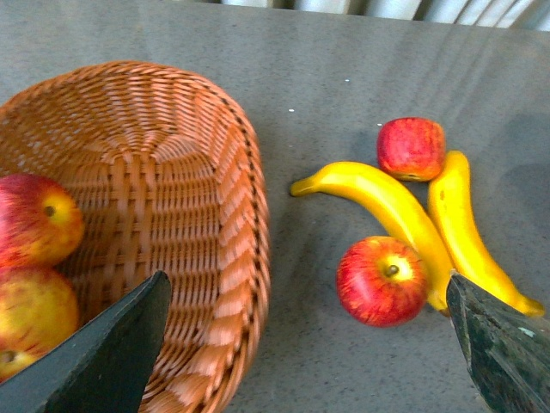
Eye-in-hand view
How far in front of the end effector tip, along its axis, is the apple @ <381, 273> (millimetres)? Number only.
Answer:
121
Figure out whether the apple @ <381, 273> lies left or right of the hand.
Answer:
right
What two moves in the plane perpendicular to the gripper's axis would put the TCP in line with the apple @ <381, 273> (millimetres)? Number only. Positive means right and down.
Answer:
71, 98
